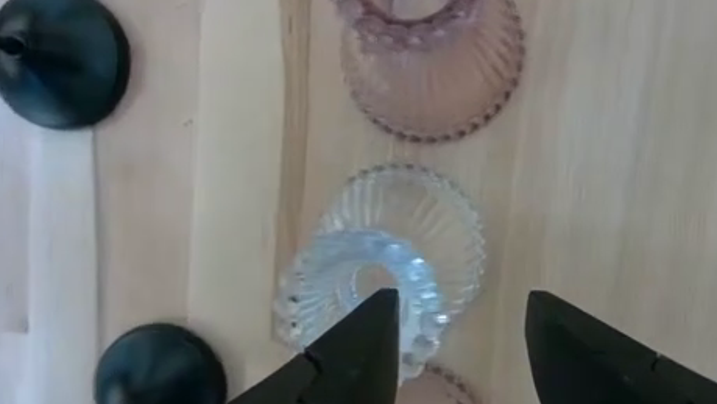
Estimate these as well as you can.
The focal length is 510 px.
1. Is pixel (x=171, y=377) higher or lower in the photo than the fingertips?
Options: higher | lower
lower
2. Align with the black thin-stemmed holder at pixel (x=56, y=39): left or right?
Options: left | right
left
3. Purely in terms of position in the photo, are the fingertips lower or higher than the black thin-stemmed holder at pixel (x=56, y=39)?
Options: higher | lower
lower
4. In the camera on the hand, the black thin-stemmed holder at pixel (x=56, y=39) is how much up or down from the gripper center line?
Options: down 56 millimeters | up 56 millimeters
up 56 millimeters
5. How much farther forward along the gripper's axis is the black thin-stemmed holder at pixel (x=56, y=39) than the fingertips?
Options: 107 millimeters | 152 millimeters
152 millimeters
